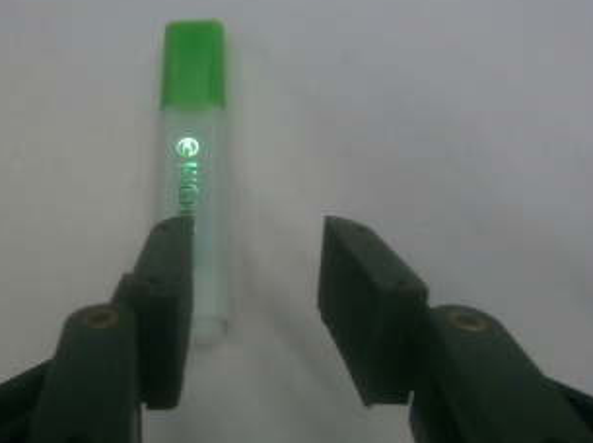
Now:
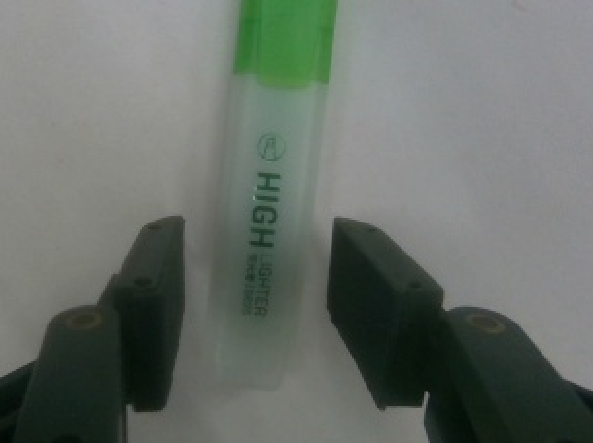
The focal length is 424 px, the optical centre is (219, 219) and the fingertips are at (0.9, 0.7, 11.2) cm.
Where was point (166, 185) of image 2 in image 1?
[120, 199]
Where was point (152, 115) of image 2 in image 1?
[107, 152]
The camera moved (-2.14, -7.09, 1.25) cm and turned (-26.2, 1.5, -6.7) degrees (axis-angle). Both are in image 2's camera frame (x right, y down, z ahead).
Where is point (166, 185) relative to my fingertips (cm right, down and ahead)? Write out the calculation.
Match in image 1: (120, 199)
Lens distortion: small
Without the rotation = (120, 199) rotated by (26.2, -1.5, 6.7) degrees = (109, -31)
Shift in y = -31 − 185 = -216 px
Pixels from centre = -31 − 219 = -250 px
Depth = (focal length × move down − pixels from centre × move ahead) ÷ shift = (424 × (-7.09) − (-250) × 1.25) ÷ (-216) = (-3006.16 − (-312.5)) ÷ (-216) = -2693.66 ÷ (-216) = 12.5 cm
Right of the camera = (x − centre x) × depth ÷ focal length = (166 − 219) × 12.5 ÷ 424 = -1.6 cm
Down from the camera = (y − centre y) × depth ÷ focal length = (185 − 219) × 12.5 ÷ 424 = -1.0 cm
Offset = (right, down, depth) − fingertips = (-1.6, -1.0, 12.5) − (0.9, 0.7, 11.2) = (-2.5, -1.7, 1.3) cm
Would the fingertips close on that exact spot? no
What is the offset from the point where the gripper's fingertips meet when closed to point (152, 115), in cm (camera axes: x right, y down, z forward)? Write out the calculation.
Match in image 1: (107, 152)
Lens distortion: small
Without the rotation = (107, 152) rotated by (26.2, -1.5, 6.7) degrees = (93, -99)
Shift in y = -99 − 115 = -214 px
Pixels from centre = -99 − 219 = -318 px
Depth = (focal length × move down − pixels from centre × move ahead) ÷ shift = (424 × (-7.09) − (-318) × 1.25) ÷ (-214) = (-3006.16 − (-397.5)) ÷ (-214) = -2608.66 ÷ (-214) = 12.2 cm
Right of the camera = (x − centre x) × depth ÷ focal length = (152 − 219) × 12.2 ÷ 424 = -1.9 cm
Down from the camera = (y − centre y) × depth ÷ focal length = (115 − 219) × 12.2 ÷ 424 = -3.0 cm
Offset = (right, down, depth) − fingertips = (-1.9, -3.0, 12.2) − (0.9, 0.7, 11.2) = (-2.8, -3.7, 1.0) cm
Would the fingertips close on that exact spot? no
